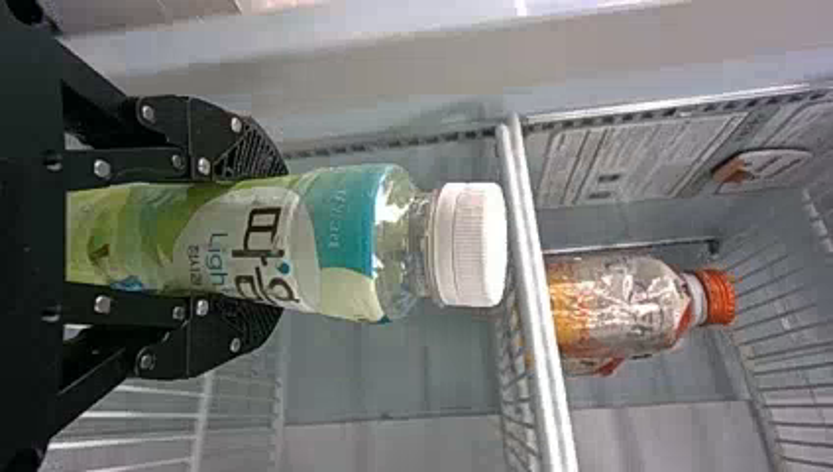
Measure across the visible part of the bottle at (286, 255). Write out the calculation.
True size ≈ 4.5 cm
Edges: (286, 176), (286, 307)
Apparent size = 307 − 176 = 131 px
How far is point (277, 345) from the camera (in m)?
0.566
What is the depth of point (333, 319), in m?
0.588
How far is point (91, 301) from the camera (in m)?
0.098
